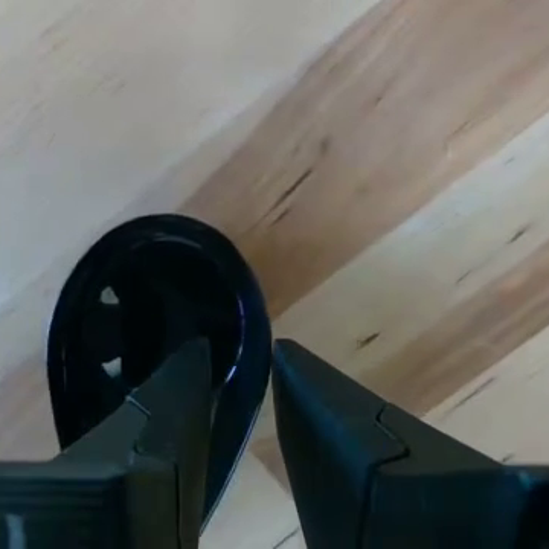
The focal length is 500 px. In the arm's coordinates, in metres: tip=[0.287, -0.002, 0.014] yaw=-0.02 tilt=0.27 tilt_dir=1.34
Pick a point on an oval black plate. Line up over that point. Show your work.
Oval black plate: pixel (147, 298)
Where the gripper would land: (247, 361)
Gap right in the picture ≈ -0.022 m
Gap up in the picture ≈ 0.015 m
Picture right, in the arm's axes = (cos(yaw), sin(yaw)) = (cos(-0.02), sin(-0.02)) = (1.000, -0.020)
Picture up, in the arm's axes = (-sin(yaw), cos(yaw)) = (0.020, 1.000)
Move = gap right × picture right + gap up × picture up = -0.022 × (1.000, -0.020) + 0.015 × (0.020, 1.000) = (-0.022, 0.015) m
Goal = tip + move = (0.287, -0.002) + (-0.022, 0.015) = (0.265, 0.013) m
Distance to move = √((-0.022)² + 0.015²) = 0.027 m
Already lined up (within 0.02 m)? 0.027 ≥ 0.02, so no
